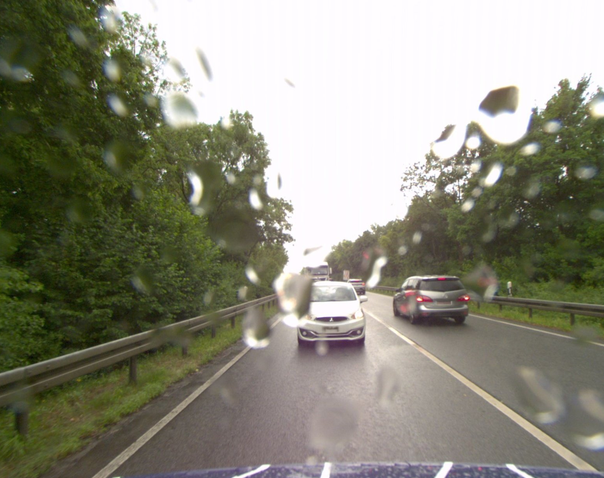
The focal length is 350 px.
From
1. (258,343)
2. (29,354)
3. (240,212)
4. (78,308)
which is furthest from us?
(240,212)

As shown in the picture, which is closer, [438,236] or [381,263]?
[438,236]

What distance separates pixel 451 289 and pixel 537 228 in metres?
12.4

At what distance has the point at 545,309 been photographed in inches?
405

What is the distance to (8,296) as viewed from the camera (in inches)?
193

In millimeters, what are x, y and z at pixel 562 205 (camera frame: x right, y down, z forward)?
(12973, -1633, 17002)

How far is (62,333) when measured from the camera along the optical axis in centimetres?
711

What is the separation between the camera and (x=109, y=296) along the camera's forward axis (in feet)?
25.4

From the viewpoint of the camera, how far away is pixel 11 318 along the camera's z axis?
17.3 feet

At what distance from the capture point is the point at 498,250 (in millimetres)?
20162

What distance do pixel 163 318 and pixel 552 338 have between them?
972 centimetres

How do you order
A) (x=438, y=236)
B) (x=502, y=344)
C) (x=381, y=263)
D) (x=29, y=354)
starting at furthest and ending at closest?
(x=381, y=263)
(x=438, y=236)
(x=502, y=344)
(x=29, y=354)

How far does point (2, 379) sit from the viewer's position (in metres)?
4.97

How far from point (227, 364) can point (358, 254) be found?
65.2 metres

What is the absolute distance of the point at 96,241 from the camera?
350 inches

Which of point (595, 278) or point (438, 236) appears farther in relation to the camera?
point (438, 236)

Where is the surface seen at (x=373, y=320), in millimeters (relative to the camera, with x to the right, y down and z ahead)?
(2854, 3204, 13457)

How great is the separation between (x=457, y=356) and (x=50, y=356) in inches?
301

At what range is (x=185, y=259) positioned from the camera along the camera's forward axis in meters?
10.1

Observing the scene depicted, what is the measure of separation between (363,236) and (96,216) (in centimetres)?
6615

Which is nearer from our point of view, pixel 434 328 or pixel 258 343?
pixel 258 343

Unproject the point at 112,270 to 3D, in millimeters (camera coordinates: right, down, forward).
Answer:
(-4051, 730, 7993)

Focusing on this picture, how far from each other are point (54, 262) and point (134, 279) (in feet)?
4.88
